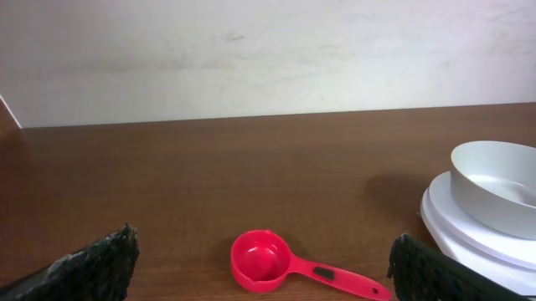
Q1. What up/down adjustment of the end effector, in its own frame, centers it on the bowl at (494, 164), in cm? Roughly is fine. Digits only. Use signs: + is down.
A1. 8

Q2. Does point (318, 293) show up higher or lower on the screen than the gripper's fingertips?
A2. Lower

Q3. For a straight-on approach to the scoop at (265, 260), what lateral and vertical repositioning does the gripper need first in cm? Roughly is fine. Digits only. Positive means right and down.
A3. [0, 15]

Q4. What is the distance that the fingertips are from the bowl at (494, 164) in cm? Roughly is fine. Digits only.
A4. 35

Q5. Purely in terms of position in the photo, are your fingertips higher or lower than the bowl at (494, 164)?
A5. Lower

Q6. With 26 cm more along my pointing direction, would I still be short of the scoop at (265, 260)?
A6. Nope

